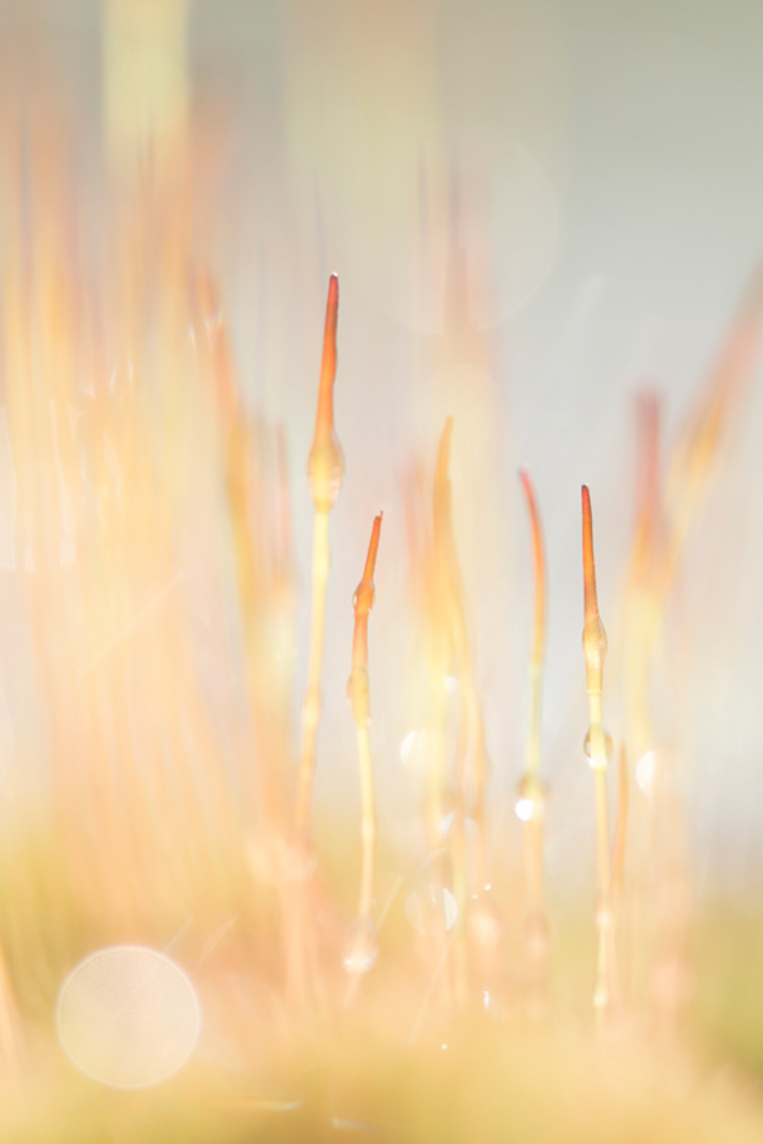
In this image, the depth of the red-tipped capsule near (325, 430) is roughly 26 millimetres.
